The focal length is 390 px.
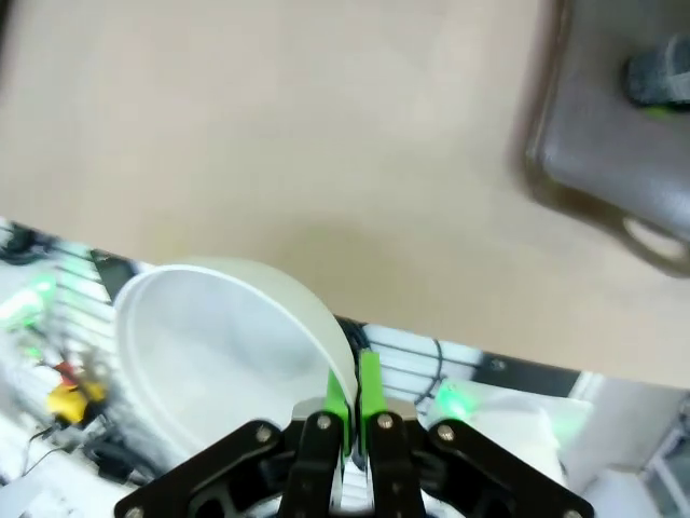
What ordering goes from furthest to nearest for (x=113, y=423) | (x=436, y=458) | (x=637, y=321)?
(x=113, y=423) → (x=637, y=321) → (x=436, y=458)

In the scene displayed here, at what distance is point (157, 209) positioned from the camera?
0.283 meters

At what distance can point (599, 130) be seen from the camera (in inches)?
8.97

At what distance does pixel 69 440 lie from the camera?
57.3 cm

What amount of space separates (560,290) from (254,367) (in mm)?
235

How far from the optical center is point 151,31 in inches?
9.20

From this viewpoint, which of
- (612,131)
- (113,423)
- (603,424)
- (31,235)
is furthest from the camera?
(603,424)

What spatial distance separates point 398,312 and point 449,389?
0.772ft

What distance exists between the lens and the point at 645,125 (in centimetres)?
22.1

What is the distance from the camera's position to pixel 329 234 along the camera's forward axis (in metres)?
0.278

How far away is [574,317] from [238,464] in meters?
0.289

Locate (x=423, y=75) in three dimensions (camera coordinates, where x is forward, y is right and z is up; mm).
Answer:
(234, 48, 127)

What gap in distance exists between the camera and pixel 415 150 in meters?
0.253

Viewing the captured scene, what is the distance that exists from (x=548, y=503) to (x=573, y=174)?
0.240 m

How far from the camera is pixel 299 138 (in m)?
0.256

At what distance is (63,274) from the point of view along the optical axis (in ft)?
1.585

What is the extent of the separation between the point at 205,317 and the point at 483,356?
1.246 feet

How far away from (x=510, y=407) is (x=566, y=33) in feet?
1.431

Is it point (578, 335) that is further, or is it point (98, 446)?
point (98, 446)

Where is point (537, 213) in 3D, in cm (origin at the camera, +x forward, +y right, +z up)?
(25.9, 13.5, 3.9)

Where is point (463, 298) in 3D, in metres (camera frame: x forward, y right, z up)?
(0.286, 0.085, -0.023)

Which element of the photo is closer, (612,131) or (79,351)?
(612,131)

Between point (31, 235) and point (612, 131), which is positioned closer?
point (612, 131)
